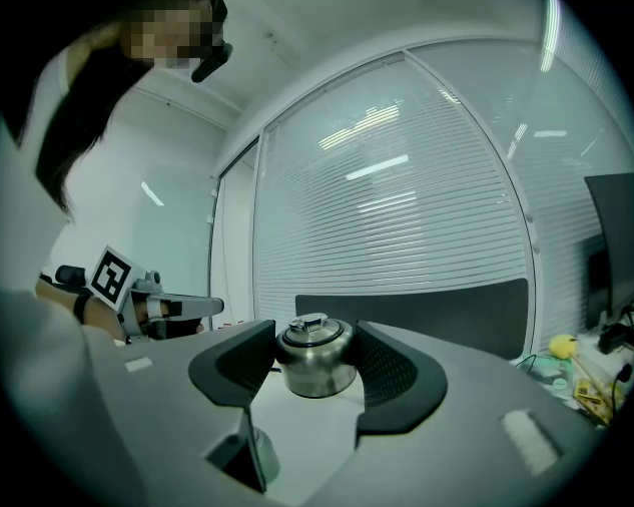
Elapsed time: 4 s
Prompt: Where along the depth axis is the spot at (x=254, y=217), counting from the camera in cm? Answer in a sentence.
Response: I'd estimate 94.8 cm.

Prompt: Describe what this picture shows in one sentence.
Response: A gripper with dark jaws holds a round metal container in a bright room with blinds behind glass panels, while a person with long dark hair stands at the left wearing a device with a black-and-white marker near their hand.

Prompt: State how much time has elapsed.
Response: 4 seconds have elapsed.

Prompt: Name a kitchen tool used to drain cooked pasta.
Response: A colander

